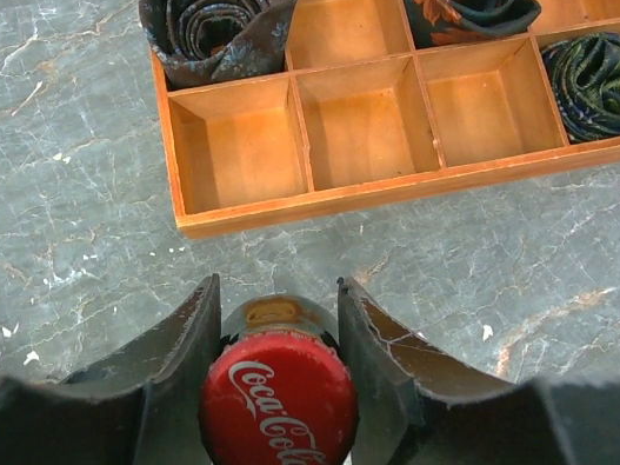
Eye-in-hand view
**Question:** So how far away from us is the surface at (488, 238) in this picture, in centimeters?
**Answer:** 33.9 centimeters

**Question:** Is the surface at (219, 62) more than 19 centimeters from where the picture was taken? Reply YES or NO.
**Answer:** YES

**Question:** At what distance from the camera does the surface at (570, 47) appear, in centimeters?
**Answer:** 30.9 centimeters

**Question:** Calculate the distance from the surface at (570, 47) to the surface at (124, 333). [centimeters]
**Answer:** 35.3 centimeters

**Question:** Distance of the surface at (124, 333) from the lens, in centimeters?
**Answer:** 30.7 centimeters

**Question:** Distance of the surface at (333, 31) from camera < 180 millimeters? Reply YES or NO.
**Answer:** NO

